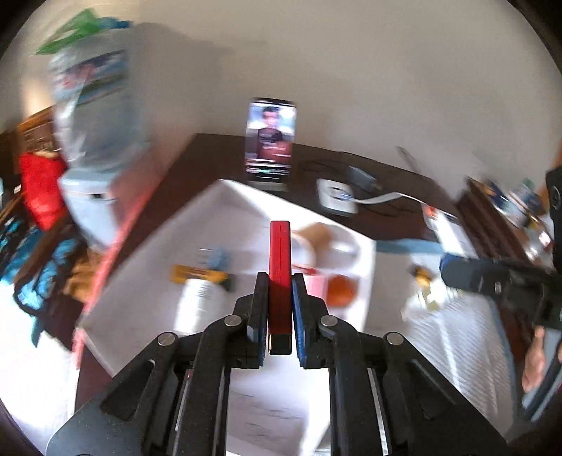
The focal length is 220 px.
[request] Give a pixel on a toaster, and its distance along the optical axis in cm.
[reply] not found
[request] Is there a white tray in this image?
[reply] yes
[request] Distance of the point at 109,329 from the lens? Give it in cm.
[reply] 17.0 cm
